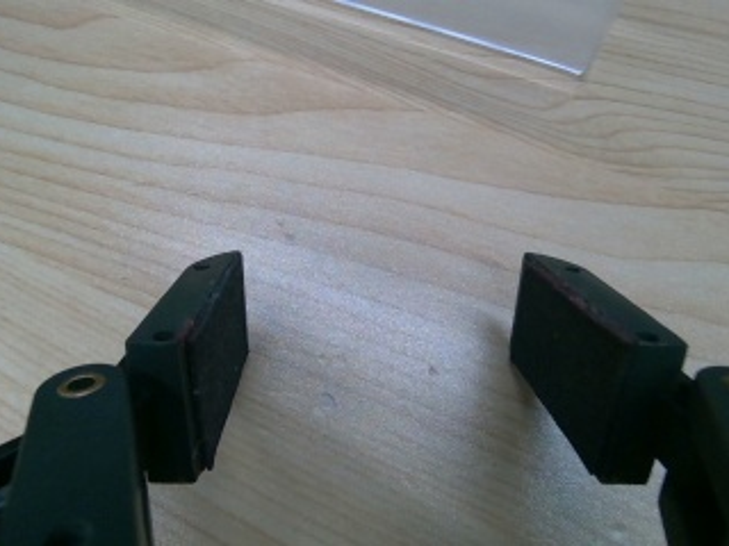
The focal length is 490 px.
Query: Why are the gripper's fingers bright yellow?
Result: They aren't yellow; they're black.
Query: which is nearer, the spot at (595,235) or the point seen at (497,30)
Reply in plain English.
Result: The spot at (595,235) sits closer.
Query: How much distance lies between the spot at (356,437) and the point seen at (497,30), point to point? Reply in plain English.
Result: Roughly 13.9cm.
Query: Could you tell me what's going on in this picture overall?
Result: Two dark gripper fingers are held open over a pale surface with a wood-grain pattern, with nothing between them. A flat, see-through piece with a straight edge is partly visible at the top of the view. The surface is otherwise bare apart from a few small marks.
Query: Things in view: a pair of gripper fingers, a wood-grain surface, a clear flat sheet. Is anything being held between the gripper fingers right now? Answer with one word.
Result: No
